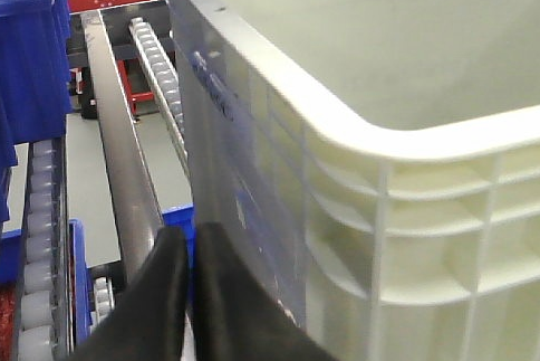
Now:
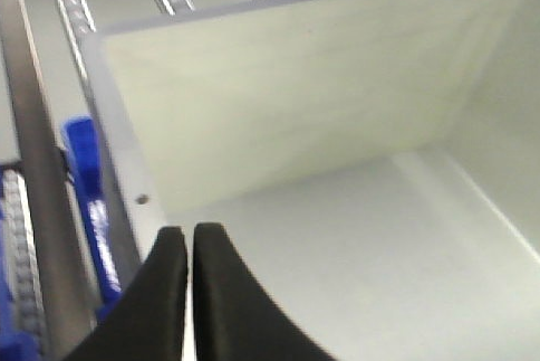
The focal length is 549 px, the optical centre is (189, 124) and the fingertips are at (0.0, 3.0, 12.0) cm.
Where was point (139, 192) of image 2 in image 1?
[218, 7]
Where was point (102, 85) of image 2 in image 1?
out of view
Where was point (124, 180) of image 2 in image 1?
[201, 6]
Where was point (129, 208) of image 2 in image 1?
[211, 18]
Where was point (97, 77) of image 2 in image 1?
out of view
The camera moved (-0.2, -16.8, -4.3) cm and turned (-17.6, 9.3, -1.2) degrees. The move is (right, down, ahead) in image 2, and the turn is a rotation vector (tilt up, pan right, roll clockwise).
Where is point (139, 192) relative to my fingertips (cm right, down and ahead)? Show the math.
Match in image 1: (218, 7)
Lens distortion: small
Without the rotation = (218, 7) rotated by (17.6, -9.3, 1.2) degrees = (131, -190)
Disparity in y = -190 - 192 = -382 px
Pixels from centre = -190 - 124 = -314 px
Depth = (focal length · move down - pixels from centre · move ahead) / disparity = (549 · (-16.8) - (-314) · (-4.3)) / (-382) = (-9223.2 - 1350.2) / (-382) = -10573.4 / (-382) = 27.7 cm
Right of the camera = (x - centre x) · depth / focal length = (139 - 189) · 27.7 / 549 = -2.5 cm
Down from the camera = (y - centre y) · depth / focal length = (192 - 124) · 27.7 / 549 = 3.4 cm
From the fingertips = (right, down, depth) - fingertips = (-2.5, 3.4, 27.7) - (0.0, 3.0, 12.0) = (-2.5, 0.4, 15.7) cm
Between the fingers? no
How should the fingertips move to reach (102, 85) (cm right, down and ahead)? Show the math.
Match in image 1: out of view, so can't triangulate
Depth by eye ≈ 34.4 cm
Right of the camera = (x - centre x) · depth / focal length = (102 - 189) · 34.4 / 549 = -5.5 cm
Down from the camera = (y - centre y) · depth / focal length = (85 - 124) · 34.4 / 549 = -2.4 cm
From the fingertips = (right, down, depth) - fingertips = (-5.5, -2.4, 34.4) - (0.0, 3.0, 12.0) = (-5.5, -5.4, 22.4) cm
Between the fingers? no
